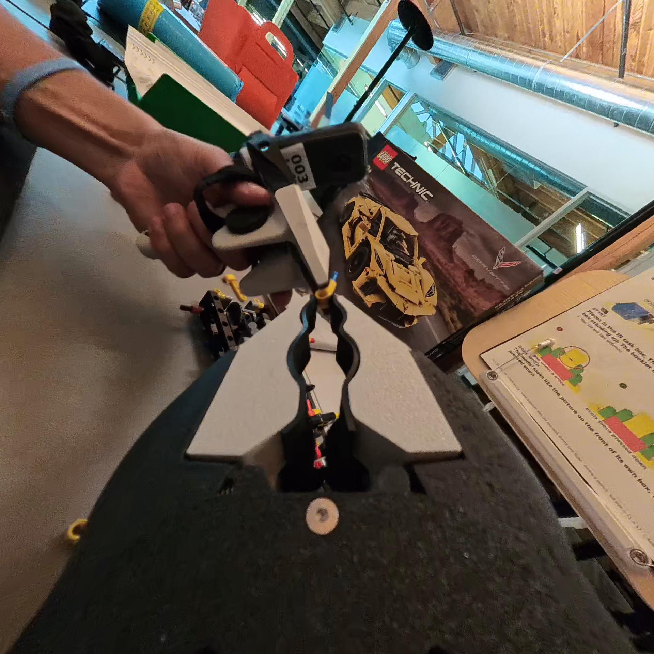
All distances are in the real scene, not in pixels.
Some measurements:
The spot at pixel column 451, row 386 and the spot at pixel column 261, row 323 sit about 0.204 m from each other.
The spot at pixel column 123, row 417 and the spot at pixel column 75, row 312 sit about 0.086 m from each other.
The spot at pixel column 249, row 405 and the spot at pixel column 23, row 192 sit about 0.300 m from each other.
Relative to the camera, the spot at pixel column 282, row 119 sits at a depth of 3.844 m.
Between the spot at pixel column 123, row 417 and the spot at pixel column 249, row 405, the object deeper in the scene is the spot at pixel column 123, row 417.
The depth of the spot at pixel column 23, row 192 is 0.224 m.
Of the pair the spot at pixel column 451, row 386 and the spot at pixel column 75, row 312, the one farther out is the spot at pixel column 75, row 312.
